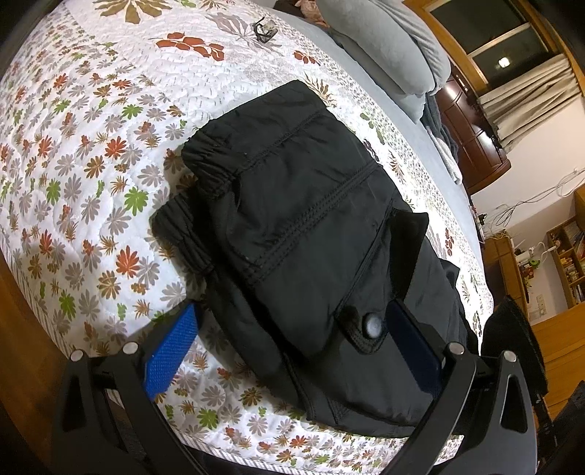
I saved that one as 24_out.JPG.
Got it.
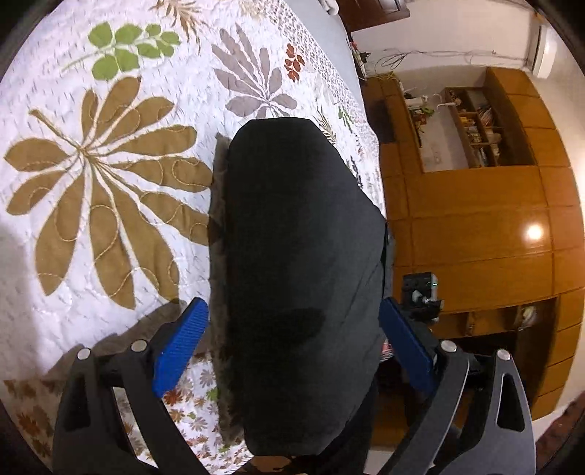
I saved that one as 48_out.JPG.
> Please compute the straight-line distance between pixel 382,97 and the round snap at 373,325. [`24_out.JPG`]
36.4 inches
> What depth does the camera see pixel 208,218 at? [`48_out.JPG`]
5.7 inches
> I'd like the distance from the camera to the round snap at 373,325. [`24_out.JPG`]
5.0 inches
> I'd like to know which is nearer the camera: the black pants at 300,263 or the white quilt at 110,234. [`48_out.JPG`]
the white quilt
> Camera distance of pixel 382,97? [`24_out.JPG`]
28.6 inches
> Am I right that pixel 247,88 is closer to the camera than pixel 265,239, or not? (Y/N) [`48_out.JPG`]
N
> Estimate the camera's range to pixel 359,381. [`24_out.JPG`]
4.4 inches
